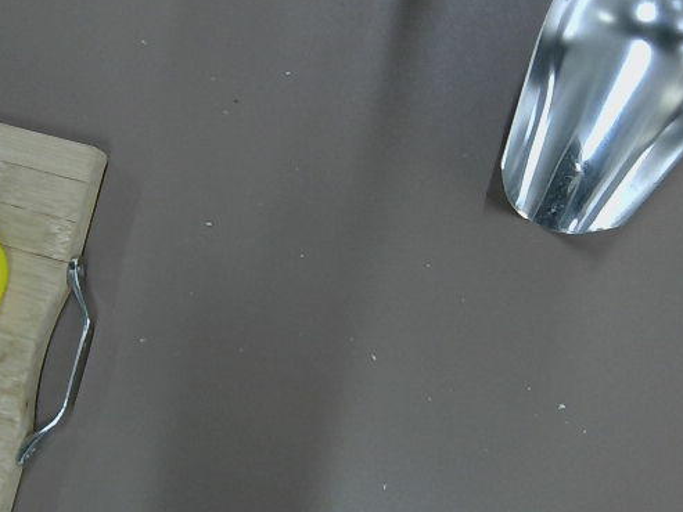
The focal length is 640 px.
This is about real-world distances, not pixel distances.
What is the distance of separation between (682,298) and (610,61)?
5.12 inches

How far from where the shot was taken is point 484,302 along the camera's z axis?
0.349 meters

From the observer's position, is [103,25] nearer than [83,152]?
No

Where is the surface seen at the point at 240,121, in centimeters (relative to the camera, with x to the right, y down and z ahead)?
(-5.7, -7.6, 36.3)

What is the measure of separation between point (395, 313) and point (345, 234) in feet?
0.169

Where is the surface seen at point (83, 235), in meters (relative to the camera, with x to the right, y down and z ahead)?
(-0.144, -0.011, 0.354)

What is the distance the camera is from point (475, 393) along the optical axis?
1.129ft

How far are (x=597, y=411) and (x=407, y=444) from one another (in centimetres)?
10.2

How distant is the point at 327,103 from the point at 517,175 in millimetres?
111

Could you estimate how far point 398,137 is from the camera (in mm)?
359

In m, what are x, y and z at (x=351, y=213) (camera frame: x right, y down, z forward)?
(0.005, -0.023, 0.356)

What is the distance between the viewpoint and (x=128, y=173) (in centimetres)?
36.2

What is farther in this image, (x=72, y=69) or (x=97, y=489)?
(x=72, y=69)

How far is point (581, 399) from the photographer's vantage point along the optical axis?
0.342 metres

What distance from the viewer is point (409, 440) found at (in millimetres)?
343

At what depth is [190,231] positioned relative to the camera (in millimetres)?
358

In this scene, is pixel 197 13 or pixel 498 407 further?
pixel 197 13

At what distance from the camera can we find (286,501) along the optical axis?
34.2 centimetres

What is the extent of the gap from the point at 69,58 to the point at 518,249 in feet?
0.908

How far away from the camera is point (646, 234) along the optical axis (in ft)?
1.144

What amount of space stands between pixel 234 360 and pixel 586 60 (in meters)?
0.244
